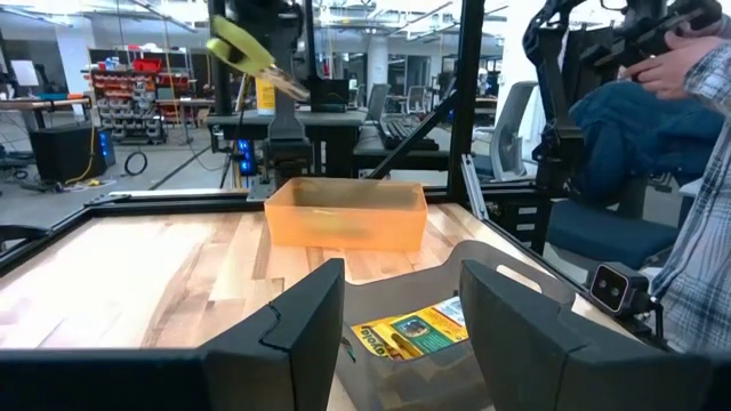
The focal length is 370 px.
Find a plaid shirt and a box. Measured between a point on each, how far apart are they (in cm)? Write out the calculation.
Plaid shirt: pixel (691, 284), depth ≈ 34.7 cm
Box: pixel (334, 212), depth ≈ 55.9 cm
Difference across the image ≈ 36.5 cm
Depth difference = 55.9 - 34.7 = 21.2 cm
Total distance = sqrt(difference across the image^2 + depth difference^2) = sqrt(36.5^2 + 21.2^2) = 42.2 cm
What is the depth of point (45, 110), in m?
3.473
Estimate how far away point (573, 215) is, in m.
1.501
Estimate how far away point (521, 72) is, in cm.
370.8
